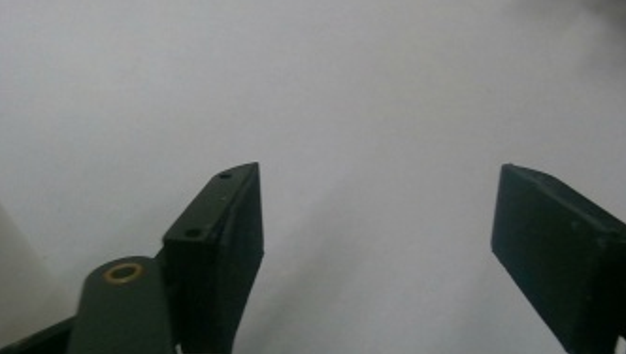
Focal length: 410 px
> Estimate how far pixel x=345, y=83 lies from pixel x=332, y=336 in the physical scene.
approximately 12.8 cm
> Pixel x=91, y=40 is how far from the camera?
approximately 20.1 cm
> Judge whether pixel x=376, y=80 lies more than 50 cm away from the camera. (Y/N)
N
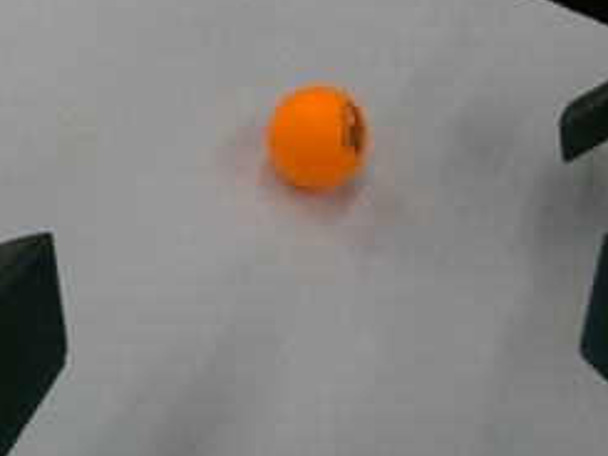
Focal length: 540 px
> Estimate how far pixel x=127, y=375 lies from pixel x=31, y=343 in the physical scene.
approximately 9.0 cm
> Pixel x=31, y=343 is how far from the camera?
approximately 7.9 cm
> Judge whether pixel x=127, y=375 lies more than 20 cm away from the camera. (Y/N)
N
